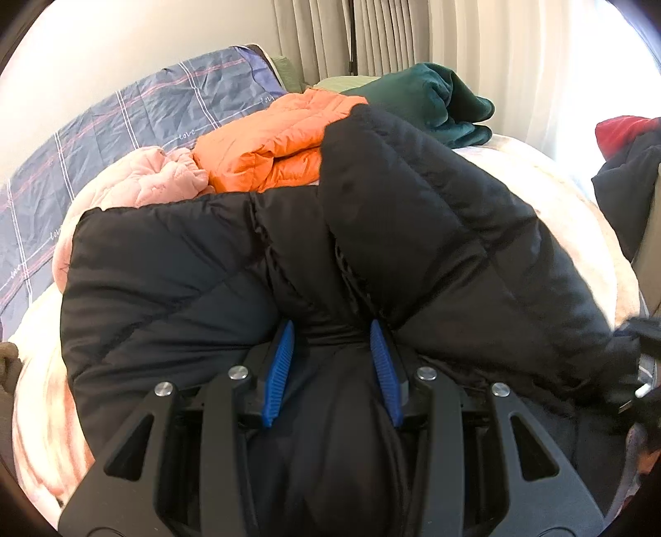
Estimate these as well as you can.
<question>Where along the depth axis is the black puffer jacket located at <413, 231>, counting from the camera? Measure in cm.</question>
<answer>9.2 centimeters</answer>
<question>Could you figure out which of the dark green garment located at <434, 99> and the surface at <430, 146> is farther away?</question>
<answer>the dark green garment located at <434, 99></answer>
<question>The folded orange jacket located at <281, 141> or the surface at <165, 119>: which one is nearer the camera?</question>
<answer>the folded orange jacket located at <281, 141></answer>
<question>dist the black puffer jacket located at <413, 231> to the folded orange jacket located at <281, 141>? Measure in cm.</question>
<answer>21.1 centimeters</answer>
